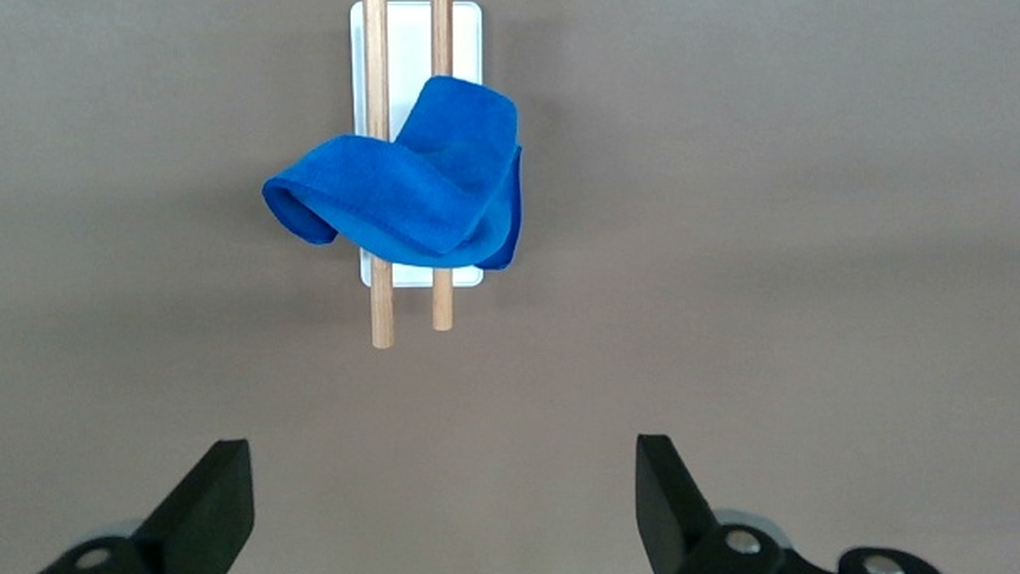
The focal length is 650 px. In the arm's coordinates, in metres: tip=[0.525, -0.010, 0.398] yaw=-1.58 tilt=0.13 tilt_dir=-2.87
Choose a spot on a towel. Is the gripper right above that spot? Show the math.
Towel: pixel (408, 193)
Spot straight below the gripper: (456, 227)
Gap right in the picture ≈ -0.026 m
Gap up in the picture ≈ 0.022 m
Picture right, in the arm's axes = (cos(yaw), sin(yaw)) = (cos(-1.58), sin(-1.58)) = (-0.009, -1.000)
Picture up, in the arm's axes = (-sin(yaw), cos(yaw)) = (1.000, -0.009)
Move = gap right × picture right + gap up × picture up = -0.026 × (-0.009, -1.000) + 0.022 × (1.000, -0.009) = (0.022, 0.026) m
Goal = tip + move = (0.525, -0.010) + (0.022, 0.026) = (0.547, 0.016) m
Length of the move = √(0.022² + 0.026²) = 0.034 m
Lined up (within 0.02 m)? 0.034 ≥ 0.02, so no
